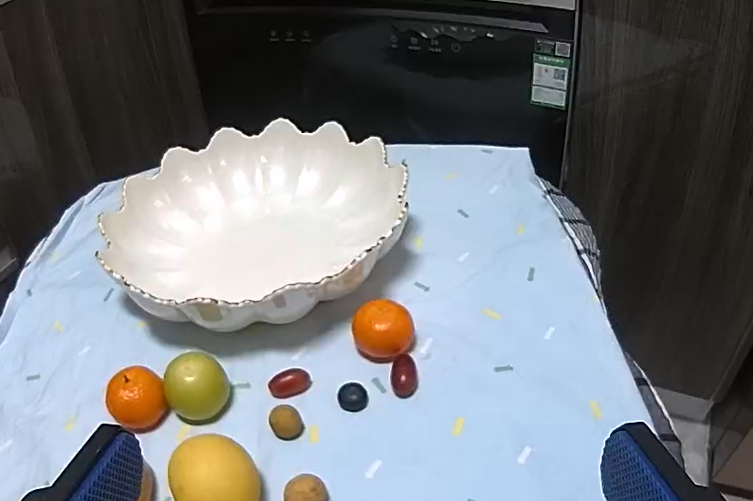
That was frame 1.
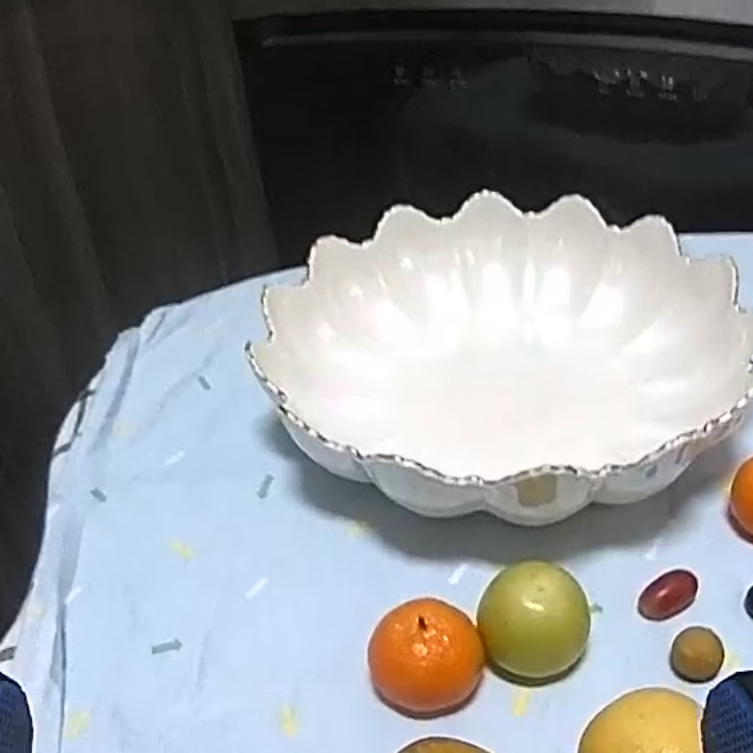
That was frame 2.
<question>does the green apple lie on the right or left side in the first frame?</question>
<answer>left</answer>
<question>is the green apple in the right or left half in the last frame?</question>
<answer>right</answer>
